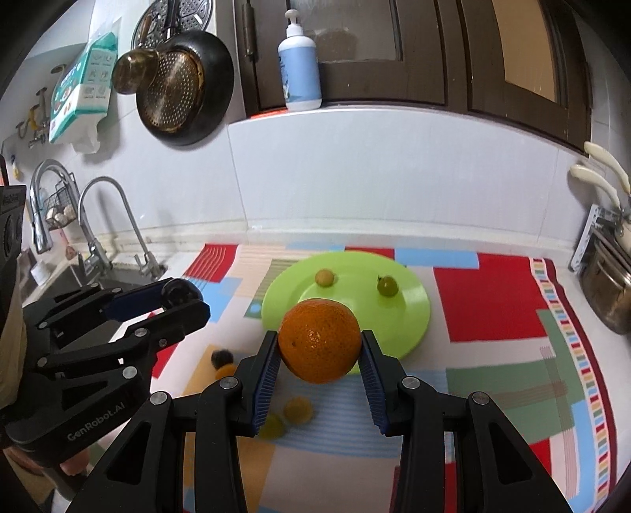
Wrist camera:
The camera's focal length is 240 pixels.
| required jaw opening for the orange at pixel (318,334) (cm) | 3.7 |
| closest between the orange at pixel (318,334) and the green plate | orange |
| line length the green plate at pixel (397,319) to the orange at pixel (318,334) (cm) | 21.4 |
